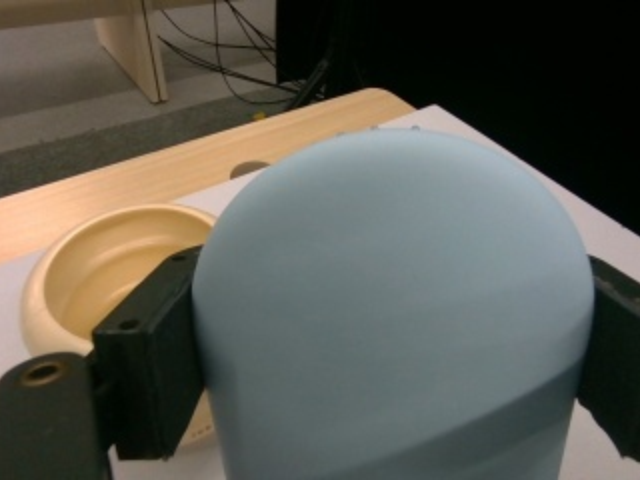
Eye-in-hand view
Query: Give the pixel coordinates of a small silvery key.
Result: I don't see the small silvery key anywhere in the frame.
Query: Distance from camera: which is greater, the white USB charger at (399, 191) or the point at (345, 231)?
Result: I can't answer that: there isn't a white USB charger in the photo.
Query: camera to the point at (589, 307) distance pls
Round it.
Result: 8 centimeters
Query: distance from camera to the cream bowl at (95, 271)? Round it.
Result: 23 centimeters
